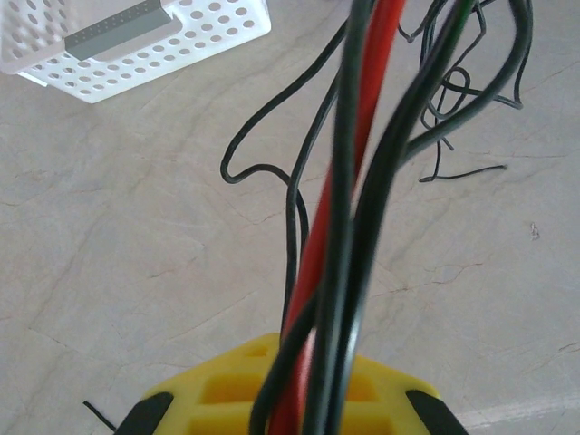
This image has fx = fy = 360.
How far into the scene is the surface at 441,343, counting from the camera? 9.2 in
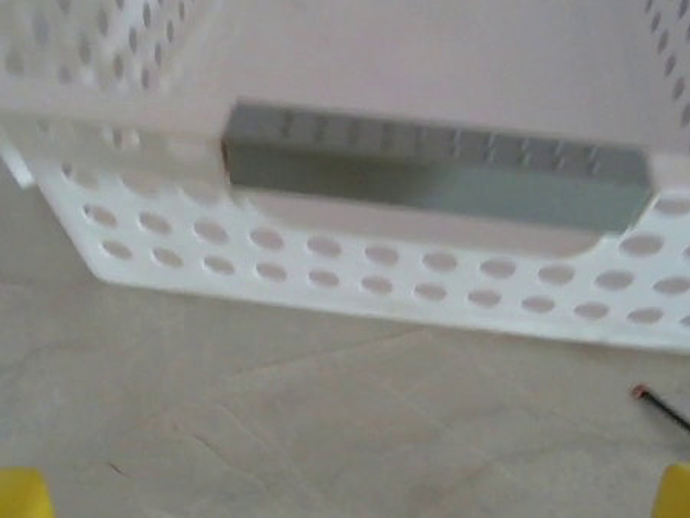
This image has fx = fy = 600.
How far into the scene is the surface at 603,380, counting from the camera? 6.9 in
